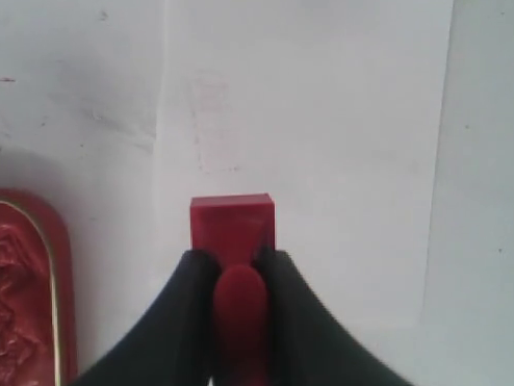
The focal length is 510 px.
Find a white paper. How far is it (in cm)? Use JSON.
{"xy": [324, 82], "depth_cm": 19.6}
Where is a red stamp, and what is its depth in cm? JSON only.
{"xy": [232, 225], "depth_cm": 11.6}
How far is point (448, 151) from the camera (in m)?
0.197
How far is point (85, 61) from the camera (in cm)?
19.5
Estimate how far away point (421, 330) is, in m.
0.200
